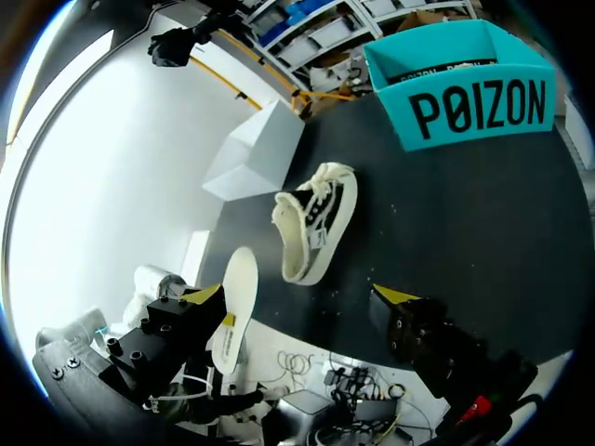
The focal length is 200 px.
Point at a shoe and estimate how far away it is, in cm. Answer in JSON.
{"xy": [312, 214], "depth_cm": 33.1}
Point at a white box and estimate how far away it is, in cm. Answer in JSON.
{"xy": [253, 160], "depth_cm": 50.8}
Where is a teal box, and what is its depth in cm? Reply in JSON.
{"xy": [439, 102], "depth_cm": 20.8}
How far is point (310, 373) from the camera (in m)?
0.869
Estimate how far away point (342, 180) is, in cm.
36.7
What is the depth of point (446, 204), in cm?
25.1
